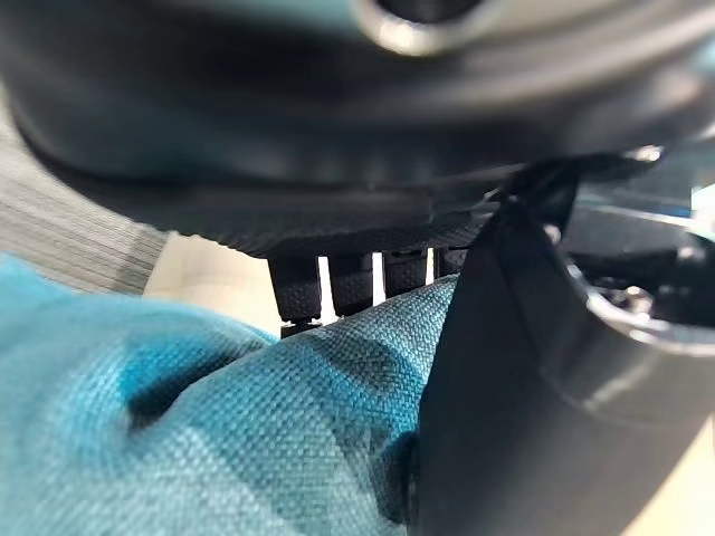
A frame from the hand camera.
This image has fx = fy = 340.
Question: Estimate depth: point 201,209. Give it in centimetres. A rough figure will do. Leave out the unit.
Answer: 7

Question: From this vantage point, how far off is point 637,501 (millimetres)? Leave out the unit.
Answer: 64

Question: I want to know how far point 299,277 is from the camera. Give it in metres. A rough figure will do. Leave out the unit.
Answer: 0.12

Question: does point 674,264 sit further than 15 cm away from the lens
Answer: no

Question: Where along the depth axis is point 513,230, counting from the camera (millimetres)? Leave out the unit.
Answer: 63

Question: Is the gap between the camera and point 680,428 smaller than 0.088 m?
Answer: yes

